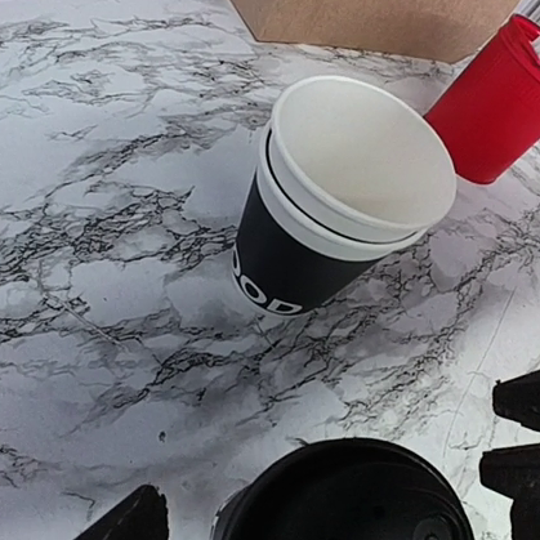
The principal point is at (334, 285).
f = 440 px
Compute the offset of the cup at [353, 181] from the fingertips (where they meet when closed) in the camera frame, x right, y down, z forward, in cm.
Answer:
(1.0, -11.2, 14.6)
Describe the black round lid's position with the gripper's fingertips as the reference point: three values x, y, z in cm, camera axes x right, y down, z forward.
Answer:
(0.5, 1.1, 2.0)
